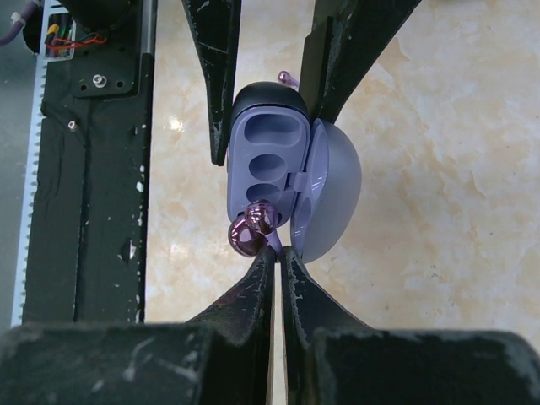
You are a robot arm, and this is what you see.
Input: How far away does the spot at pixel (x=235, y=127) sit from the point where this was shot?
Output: 119 mm
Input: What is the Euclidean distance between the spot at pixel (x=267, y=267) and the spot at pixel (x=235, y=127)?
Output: 46 mm
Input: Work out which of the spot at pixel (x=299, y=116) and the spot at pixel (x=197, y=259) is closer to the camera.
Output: the spot at pixel (x=299, y=116)
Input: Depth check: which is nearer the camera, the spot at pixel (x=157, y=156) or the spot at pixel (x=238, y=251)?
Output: the spot at pixel (x=238, y=251)
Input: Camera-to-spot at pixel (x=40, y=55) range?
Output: 410 mm
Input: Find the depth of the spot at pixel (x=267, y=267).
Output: 117 mm
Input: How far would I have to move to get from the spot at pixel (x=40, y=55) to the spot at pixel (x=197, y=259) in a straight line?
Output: 288 mm
